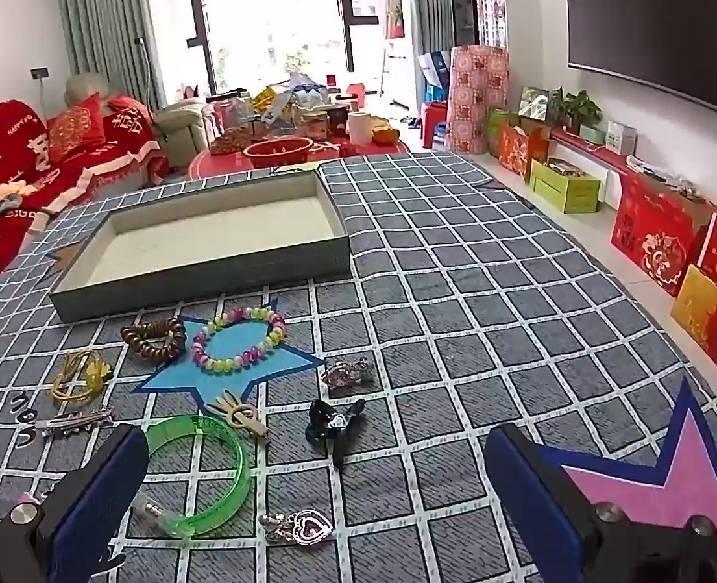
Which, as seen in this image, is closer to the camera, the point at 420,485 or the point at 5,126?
the point at 420,485

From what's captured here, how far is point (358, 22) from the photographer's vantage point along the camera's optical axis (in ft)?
13.139

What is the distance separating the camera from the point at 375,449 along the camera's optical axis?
20.4 cm

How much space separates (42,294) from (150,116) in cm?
232.3

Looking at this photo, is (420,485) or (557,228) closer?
(420,485)

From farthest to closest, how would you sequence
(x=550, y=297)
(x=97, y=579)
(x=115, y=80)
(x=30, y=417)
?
(x=115, y=80) → (x=550, y=297) → (x=30, y=417) → (x=97, y=579)

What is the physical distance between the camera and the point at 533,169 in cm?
196.6

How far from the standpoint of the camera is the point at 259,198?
498mm

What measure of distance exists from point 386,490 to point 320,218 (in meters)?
0.332

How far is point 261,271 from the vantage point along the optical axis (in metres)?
0.332

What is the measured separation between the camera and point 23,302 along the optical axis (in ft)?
1.139

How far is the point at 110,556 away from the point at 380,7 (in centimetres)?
512.8

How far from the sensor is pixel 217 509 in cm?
16.1

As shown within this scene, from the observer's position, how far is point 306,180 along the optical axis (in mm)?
502

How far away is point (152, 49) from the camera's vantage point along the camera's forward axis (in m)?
2.614

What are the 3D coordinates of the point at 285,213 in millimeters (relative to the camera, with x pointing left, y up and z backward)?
(86, 94, -469)

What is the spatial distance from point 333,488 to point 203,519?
6.7 cm

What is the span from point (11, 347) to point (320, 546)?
0.354m

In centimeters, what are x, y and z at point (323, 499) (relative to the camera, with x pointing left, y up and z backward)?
(1.6, -10.3, -18.0)

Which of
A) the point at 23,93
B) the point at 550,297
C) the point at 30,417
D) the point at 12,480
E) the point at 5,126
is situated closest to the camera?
the point at 12,480

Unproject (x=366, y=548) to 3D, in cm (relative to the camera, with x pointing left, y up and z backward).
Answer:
(-0.7, -11.8, -15.7)

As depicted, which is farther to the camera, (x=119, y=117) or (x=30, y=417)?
(x=119, y=117)

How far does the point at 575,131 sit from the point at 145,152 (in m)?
2.555
